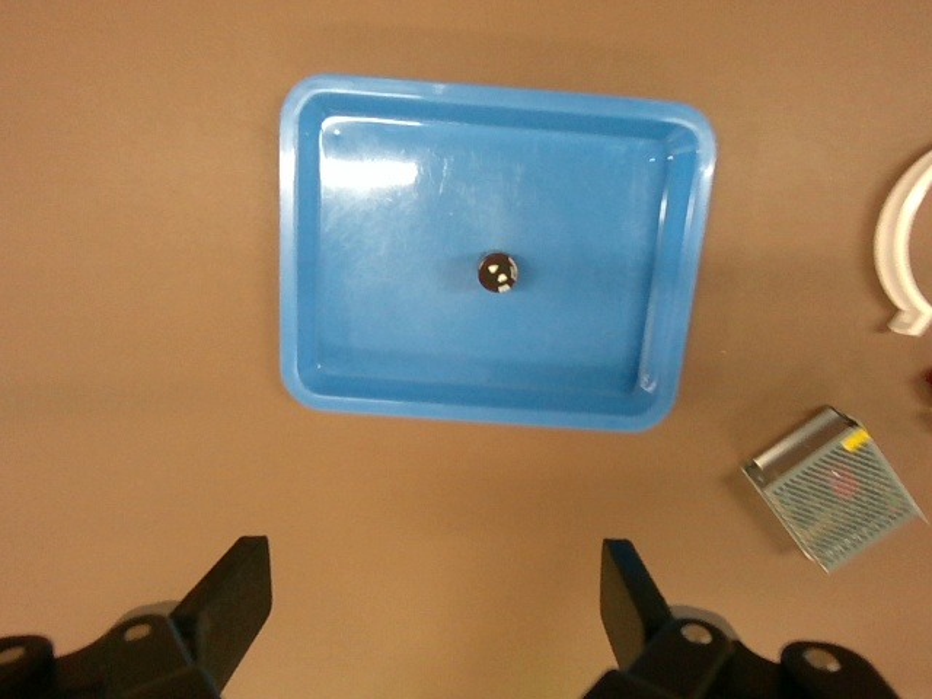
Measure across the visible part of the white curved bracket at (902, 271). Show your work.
Physical span ≈ 13.3 cm
Opposite edges: (902, 175), (902, 334)
Span in pixels = 334 − 175 = 159 px
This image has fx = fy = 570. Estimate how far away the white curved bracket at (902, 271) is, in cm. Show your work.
Distance = focal length × physical span / span in pixels = 570 × 13.3 / 159 = 47.7 cm
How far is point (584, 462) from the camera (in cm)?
52.8
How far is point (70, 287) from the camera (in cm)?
48.3
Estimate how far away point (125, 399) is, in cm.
50.8
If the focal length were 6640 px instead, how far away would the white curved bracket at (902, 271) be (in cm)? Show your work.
Distance = focal length × physical span / span in pixels = 6640 × 13.3 / 159 = 555.4 cm
